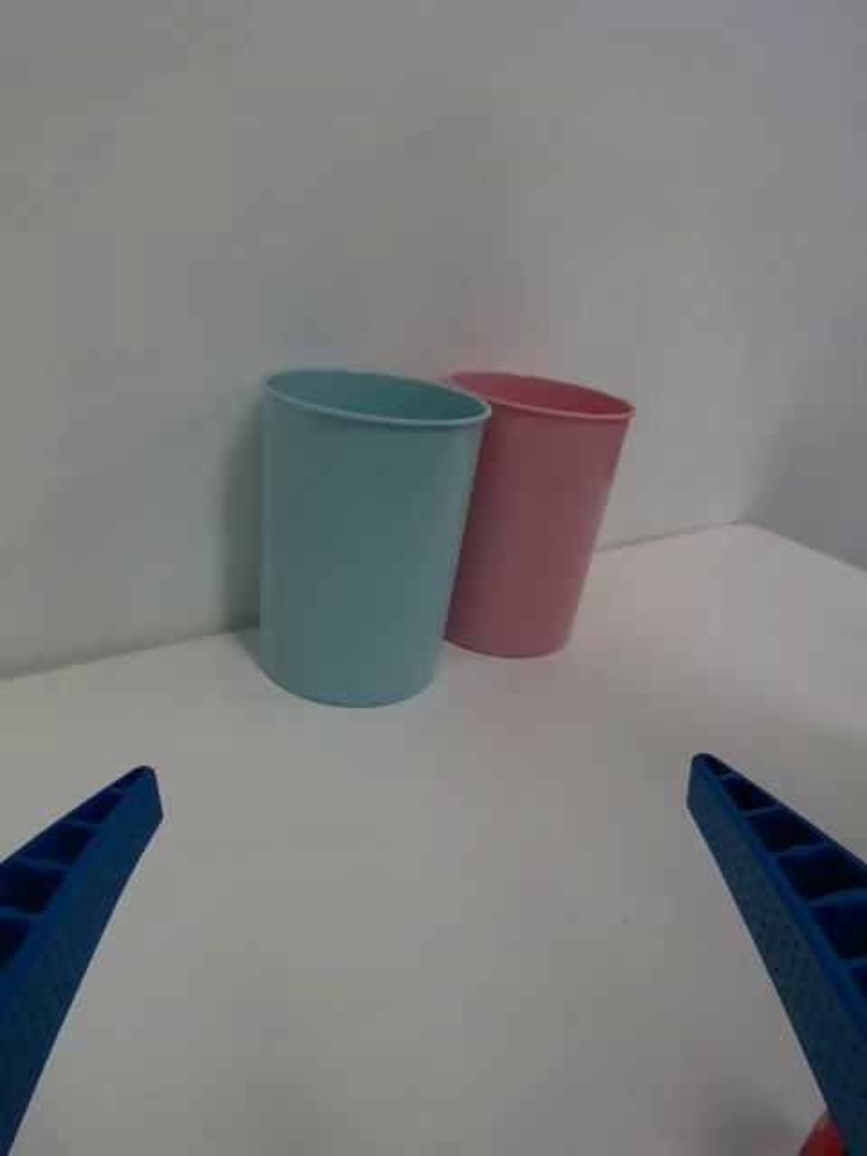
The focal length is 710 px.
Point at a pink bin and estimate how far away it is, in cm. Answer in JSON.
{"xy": [537, 517], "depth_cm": 57.9}
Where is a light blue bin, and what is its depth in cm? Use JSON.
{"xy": [363, 542], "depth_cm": 48.2}
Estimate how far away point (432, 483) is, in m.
0.477
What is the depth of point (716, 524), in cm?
105.1
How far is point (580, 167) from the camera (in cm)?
62.8
